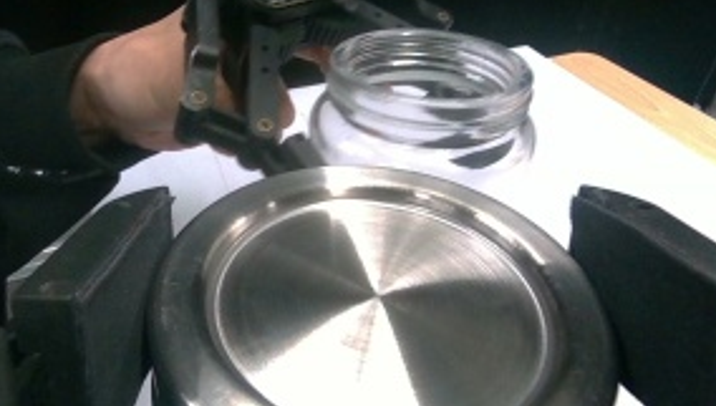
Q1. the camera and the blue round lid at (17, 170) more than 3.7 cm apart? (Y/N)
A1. not in view

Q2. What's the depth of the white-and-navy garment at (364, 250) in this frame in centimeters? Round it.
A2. not in the image

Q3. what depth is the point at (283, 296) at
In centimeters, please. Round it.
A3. 8

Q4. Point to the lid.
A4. (381, 324)

